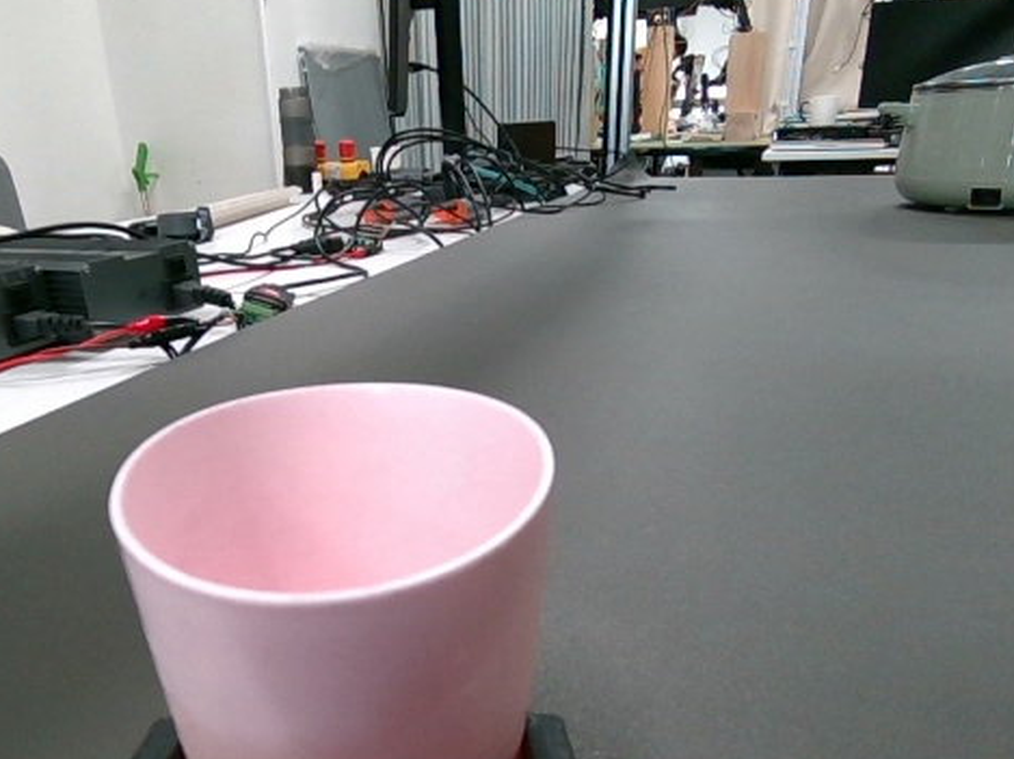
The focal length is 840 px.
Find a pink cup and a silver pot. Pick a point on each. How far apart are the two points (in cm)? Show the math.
Pink cup: at (334, 546), depth: about 16.3 cm
Silver pot: at (1002, 135), depth: about 91.4 cm
Difference in the image plane: about 76.9 cm
Depth difference = 91.4 - 16.3 = 75.1 cm
Total distance = sqrt(difference in the image plane^2 + depth difference^2) = sqrt(76.9^2 + 75.1^2) = 107.5 cm
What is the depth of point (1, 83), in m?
2.32
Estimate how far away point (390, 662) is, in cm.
10.8
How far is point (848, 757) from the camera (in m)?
0.18
